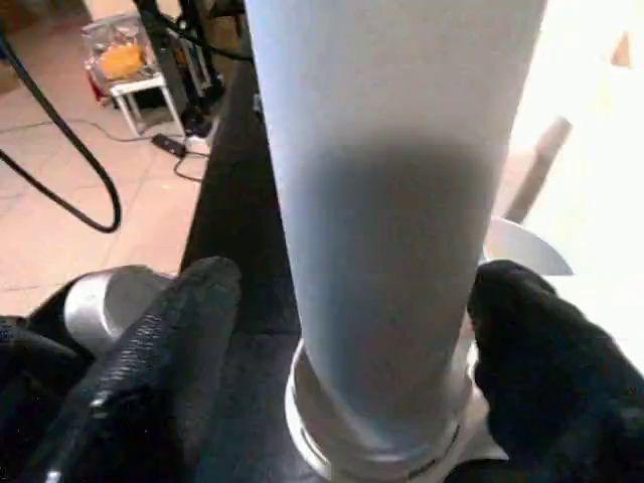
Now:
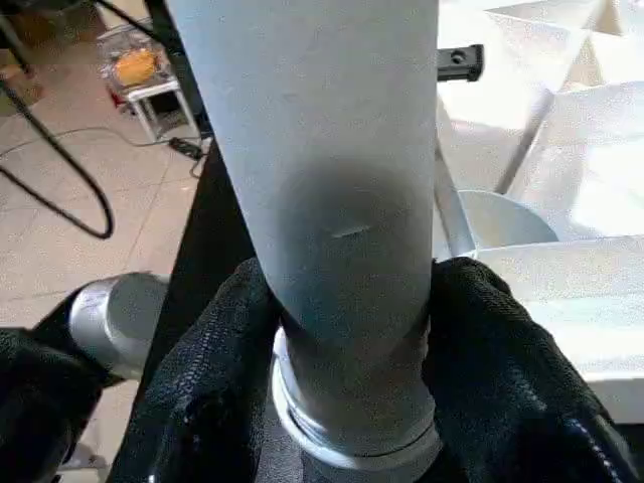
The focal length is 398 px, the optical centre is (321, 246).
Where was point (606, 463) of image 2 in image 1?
on the gripper
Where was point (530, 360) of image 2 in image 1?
on the gripper
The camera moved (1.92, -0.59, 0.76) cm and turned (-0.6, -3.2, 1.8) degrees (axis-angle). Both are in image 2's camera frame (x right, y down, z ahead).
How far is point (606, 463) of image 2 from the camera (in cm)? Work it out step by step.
Match in image 1: it moves with the camera, so can't triangulate
Depth ≈ 5.3 cm
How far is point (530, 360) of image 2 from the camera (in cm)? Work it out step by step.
Match in image 1: it moves with the camera, so can't triangulate
Depth ≈ 6.9 cm
